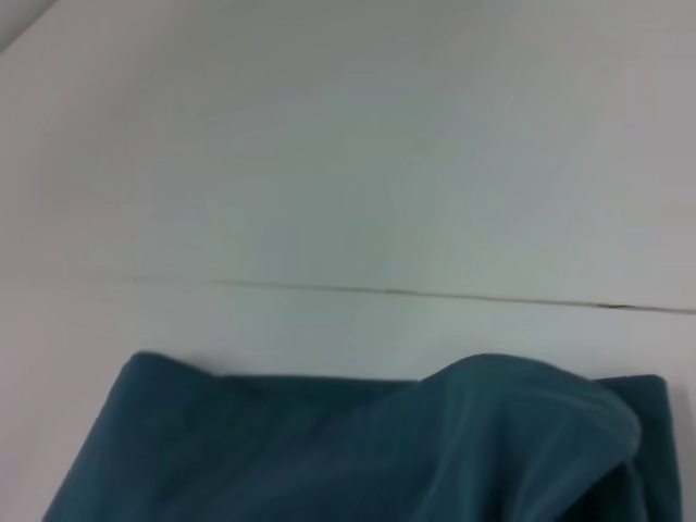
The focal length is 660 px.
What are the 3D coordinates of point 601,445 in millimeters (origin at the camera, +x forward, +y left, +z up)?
(215, -80, -59)

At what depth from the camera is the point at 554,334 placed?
31.1cm

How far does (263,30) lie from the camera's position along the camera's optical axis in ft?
2.082

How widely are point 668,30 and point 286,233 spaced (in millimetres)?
295

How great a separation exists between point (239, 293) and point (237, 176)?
0.390 ft

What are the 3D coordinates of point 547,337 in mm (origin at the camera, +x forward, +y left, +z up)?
(311, -91, -35)

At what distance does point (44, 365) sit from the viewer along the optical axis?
1.286 feet

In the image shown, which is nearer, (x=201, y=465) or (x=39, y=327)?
(x=201, y=465)

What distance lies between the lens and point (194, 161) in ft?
1.661

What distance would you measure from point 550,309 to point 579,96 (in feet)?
0.585

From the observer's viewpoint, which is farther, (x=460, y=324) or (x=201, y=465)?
(x=460, y=324)

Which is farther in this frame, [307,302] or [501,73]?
[501,73]

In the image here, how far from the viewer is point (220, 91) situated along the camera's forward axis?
0.573m

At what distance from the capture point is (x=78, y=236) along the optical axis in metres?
0.477

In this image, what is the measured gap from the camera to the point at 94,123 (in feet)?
1.956

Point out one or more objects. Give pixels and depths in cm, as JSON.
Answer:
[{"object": "shirt", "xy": [359, 457], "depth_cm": 26.8}]

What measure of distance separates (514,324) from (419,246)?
0.079 m

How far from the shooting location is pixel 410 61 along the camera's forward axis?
1.708 feet
